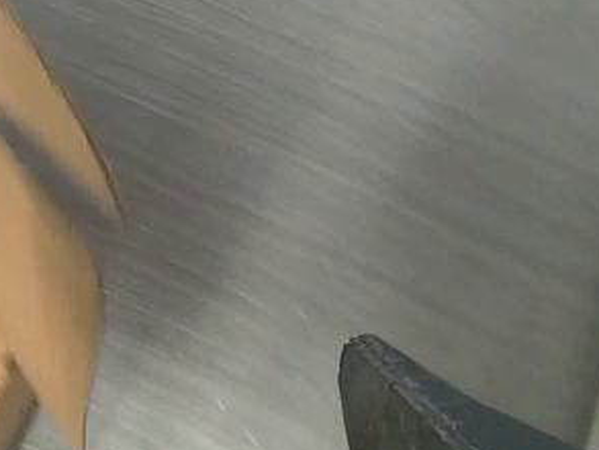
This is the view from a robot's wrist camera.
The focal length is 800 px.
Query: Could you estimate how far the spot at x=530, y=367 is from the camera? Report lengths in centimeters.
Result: about 39.0 centimeters
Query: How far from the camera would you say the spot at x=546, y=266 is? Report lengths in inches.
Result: about 15.6 inches
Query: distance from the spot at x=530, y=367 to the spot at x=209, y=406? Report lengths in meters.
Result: about 0.150 meters
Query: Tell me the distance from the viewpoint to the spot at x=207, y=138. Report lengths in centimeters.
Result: about 39.3 centimeters
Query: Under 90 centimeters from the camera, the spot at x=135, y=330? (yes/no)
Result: yes
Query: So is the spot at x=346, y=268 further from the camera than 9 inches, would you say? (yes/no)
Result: yes
